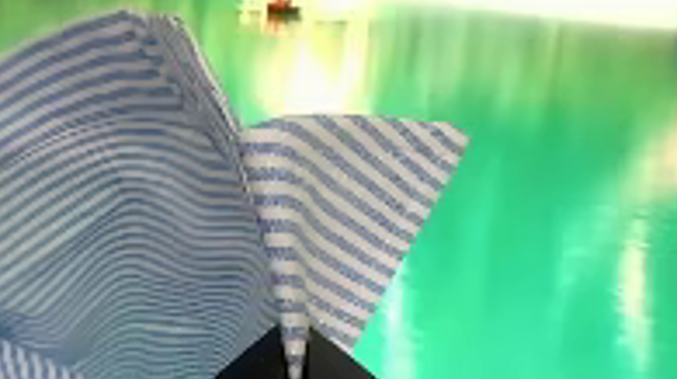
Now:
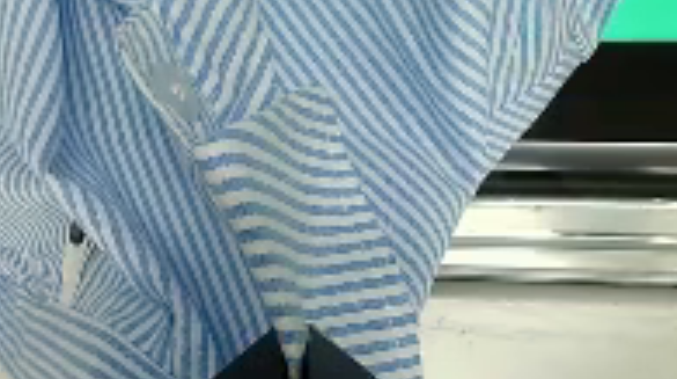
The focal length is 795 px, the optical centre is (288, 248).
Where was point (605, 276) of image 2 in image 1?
out of view
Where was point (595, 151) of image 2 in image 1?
out of view
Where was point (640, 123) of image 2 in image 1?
out of view
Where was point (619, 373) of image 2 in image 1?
out of view
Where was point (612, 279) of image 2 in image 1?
out of view
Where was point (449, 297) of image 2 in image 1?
out of view
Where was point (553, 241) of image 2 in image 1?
out of view
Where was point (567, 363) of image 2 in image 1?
out of view
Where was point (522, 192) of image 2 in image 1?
out of view
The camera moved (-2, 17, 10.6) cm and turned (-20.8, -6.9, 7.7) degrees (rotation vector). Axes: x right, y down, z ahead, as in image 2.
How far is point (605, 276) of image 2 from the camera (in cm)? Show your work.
Match in image 1: out of view, so can't triangulate
Depth by eye ≈ 33.9 cm
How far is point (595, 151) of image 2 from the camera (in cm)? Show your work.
Match in image 1: out of view, so can't triangulate
Depth by eye ≈ 32.0 cm
